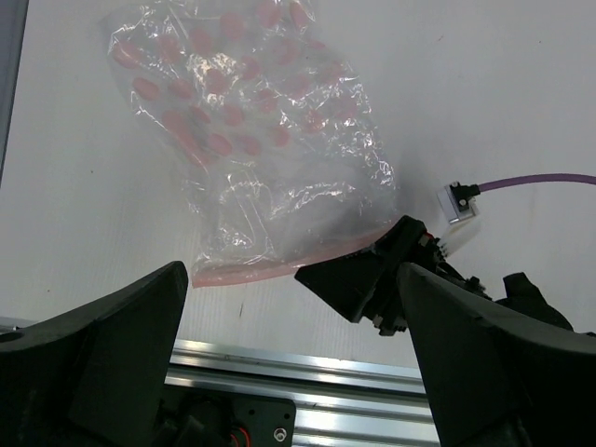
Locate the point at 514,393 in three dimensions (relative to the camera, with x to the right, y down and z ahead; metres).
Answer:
(0.043, 0.034, 0.073)

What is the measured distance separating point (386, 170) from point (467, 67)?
0.162 m

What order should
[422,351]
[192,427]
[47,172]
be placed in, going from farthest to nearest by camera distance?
[47,172] → [192,427] → [422,351]

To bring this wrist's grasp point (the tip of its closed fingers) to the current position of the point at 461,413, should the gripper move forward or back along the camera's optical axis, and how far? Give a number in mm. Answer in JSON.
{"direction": "back", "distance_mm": 53}

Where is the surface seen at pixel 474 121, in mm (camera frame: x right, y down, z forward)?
(209, -126, 431)

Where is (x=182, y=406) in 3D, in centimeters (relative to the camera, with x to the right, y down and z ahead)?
(-12.6, 19.3, 38.7)

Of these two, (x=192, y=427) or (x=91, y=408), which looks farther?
(x=192, y=427)

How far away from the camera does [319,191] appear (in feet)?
1.372

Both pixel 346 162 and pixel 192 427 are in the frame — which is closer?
pixel 192 427

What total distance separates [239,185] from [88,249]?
18.3 cm

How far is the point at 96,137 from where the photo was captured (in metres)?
0.403

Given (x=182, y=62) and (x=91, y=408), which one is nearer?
(x=91, y=408)

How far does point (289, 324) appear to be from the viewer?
0.417m

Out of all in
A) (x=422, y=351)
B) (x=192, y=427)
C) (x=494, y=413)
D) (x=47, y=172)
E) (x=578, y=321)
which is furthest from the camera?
(x=578, y=321)

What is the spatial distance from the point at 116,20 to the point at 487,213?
19.01 inches

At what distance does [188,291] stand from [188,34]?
292 millimetres

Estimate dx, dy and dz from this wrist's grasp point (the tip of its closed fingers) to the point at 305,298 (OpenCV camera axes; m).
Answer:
(0.009, 0.063, 0.269)

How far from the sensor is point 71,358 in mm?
74

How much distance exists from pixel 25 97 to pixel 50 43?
0.218 feet

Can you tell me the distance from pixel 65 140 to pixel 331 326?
366mm

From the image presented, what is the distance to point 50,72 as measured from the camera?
40.0 centimetres

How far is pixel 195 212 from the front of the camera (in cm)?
40.9

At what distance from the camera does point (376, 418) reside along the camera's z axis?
42.3 centimetres

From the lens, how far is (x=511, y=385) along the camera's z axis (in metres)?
0.074

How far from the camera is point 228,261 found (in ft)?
1.350

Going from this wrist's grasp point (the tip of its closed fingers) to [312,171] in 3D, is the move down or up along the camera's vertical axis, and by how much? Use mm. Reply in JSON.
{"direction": "up", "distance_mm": 82}

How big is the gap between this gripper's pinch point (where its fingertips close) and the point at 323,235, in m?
0.271
